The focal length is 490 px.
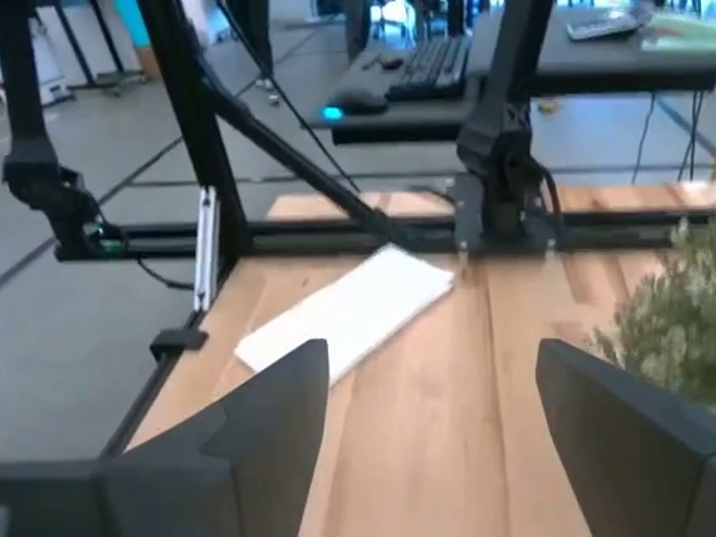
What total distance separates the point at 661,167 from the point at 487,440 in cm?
280.3

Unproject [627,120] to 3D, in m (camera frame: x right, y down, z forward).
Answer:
(1.880, -1.037, 3.235)

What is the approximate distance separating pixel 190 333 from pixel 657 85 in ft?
2.678

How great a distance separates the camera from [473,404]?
437 mm

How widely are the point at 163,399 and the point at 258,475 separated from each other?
48.1cm

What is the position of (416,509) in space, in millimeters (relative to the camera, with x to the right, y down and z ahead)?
(46, 185, 366)

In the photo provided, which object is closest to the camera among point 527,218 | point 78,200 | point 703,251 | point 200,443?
point 200,443

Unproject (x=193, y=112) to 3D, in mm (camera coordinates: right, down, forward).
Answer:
(-188, -179, 570)

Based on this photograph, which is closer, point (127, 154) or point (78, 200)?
point (78, 200)

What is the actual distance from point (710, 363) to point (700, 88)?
74.7cm

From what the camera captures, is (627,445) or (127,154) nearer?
(627,445)

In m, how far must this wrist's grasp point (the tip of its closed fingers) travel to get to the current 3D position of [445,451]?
0.329

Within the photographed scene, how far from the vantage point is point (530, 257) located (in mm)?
611

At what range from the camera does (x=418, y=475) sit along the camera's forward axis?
0.389 m

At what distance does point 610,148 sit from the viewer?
288.7 centimetres

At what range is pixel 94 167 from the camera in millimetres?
3599

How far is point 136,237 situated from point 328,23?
5.426 metres

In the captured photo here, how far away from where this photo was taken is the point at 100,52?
5.284 m

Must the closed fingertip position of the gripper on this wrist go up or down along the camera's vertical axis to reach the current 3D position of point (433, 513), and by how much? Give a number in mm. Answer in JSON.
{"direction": "down", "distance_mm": 167}

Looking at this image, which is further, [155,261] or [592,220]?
[155,261]

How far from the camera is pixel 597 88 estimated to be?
795mm

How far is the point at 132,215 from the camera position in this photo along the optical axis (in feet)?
9.532

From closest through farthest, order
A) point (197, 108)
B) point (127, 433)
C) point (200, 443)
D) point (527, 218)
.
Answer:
1. point (200, 443)
2. point (127, 433)
3. point (197, 108)
4. point (527, 218)

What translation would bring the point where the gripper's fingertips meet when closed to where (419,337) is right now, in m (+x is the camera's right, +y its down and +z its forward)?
(0.049, 0.056, 0.411)

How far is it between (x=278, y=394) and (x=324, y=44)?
5569 mm

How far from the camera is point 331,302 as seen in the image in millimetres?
573

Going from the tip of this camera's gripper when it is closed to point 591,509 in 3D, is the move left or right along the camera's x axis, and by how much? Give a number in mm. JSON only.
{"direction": "right", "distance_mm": 23}
